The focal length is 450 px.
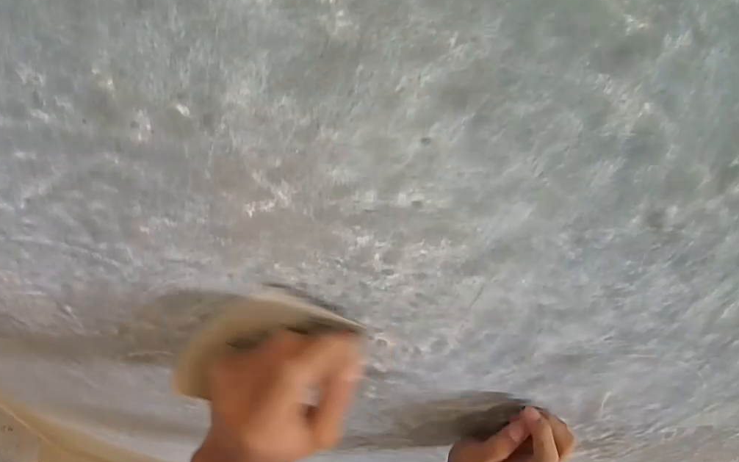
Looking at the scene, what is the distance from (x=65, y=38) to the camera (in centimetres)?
13.2

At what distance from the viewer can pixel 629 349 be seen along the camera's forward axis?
25.3 cm

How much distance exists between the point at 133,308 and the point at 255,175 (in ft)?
0.548

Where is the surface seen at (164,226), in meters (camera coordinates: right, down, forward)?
(-0.102, -0.004, 0.211)

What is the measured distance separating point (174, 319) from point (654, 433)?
1.515 feet

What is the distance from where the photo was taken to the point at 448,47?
0.135m

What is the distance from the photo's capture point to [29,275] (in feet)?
0.858

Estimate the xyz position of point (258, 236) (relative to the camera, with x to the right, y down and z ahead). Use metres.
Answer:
(-0.053, 0.002, 0.211)

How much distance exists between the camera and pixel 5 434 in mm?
749

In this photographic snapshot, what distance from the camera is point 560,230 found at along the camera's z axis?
18.9 cm

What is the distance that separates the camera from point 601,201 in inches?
6.83

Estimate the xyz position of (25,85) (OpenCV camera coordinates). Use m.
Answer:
(-0.142, -0.070, 0.146)

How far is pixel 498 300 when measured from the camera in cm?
22.9

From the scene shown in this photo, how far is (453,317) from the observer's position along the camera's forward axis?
0.246 meters

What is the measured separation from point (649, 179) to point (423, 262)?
0.370ft
